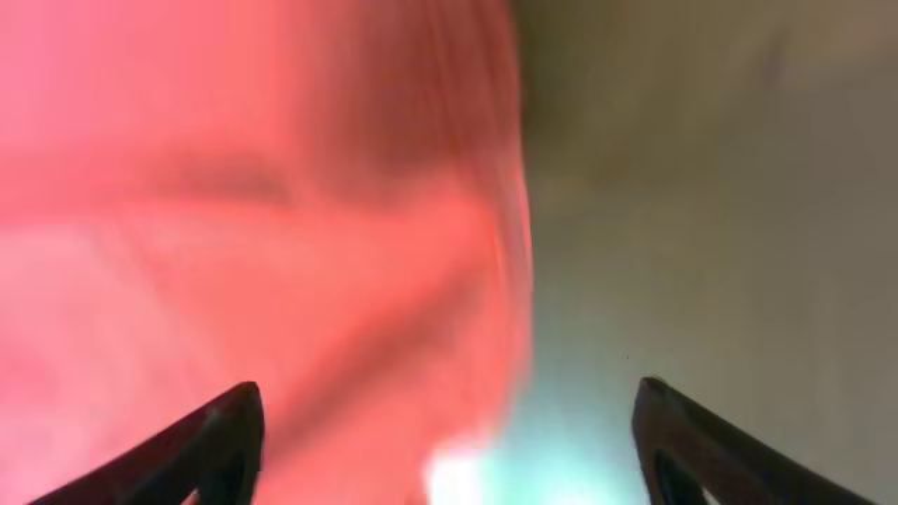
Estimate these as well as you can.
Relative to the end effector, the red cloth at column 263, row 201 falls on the left.
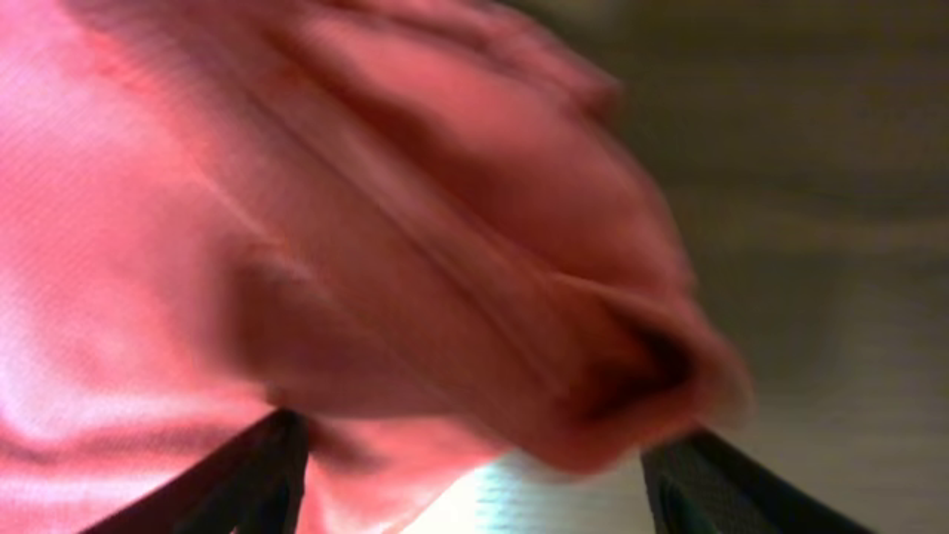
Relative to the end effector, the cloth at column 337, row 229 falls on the left.
